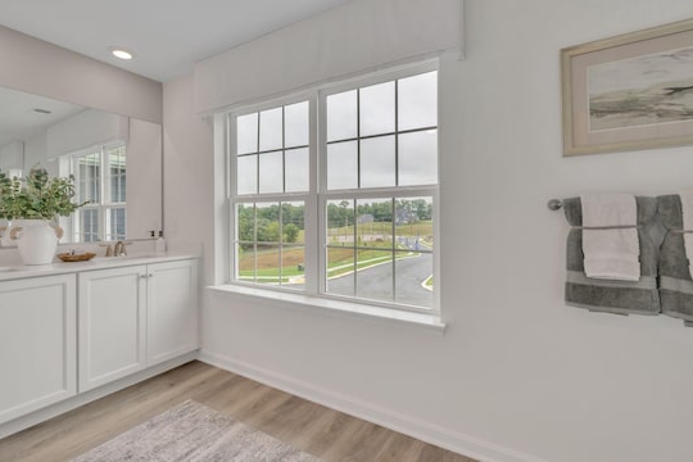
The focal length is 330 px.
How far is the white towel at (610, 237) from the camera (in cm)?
134.5
